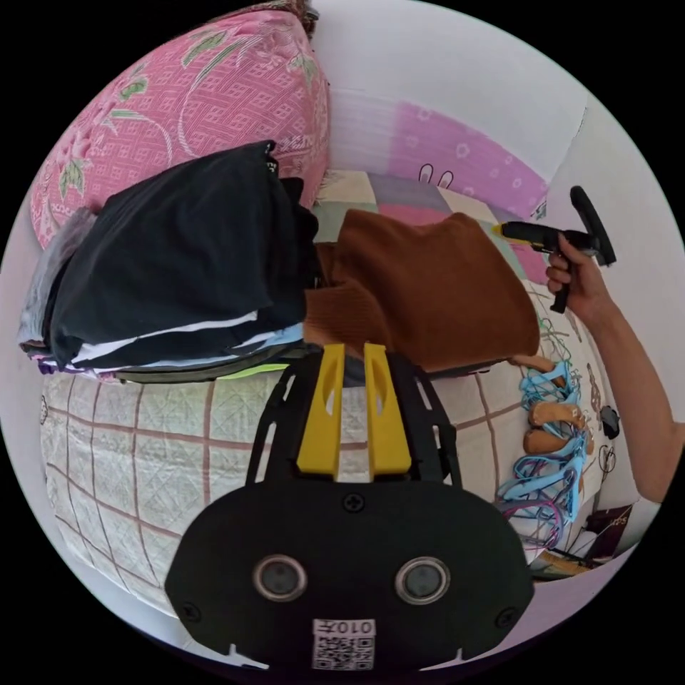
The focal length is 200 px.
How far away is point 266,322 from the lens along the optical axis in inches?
6.68

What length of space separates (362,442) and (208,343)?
1.012ft

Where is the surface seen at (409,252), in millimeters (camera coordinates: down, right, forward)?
(-158, 103, 299)

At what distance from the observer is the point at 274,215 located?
140 mm

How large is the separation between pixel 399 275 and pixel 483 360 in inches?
7.51

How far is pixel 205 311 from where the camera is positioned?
12.6 centimetres

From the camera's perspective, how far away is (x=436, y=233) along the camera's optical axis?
0.32 meters

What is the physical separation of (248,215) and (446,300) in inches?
10.66

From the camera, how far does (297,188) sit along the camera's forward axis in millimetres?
229

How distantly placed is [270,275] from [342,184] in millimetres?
912

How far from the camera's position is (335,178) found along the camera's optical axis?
29.35 inches

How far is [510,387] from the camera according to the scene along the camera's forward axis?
1.484 feet

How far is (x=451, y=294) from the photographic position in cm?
27.6

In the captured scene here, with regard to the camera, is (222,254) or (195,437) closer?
(222,254)

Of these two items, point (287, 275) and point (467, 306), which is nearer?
point (287, 275)

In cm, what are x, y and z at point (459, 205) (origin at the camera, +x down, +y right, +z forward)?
(-78.1, 61.9, 82.1)

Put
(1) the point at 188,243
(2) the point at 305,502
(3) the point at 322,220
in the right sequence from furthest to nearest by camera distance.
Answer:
1. (3) the point at 322,220
2. (1) the point at 188,243
3. (2) the point at 305,502
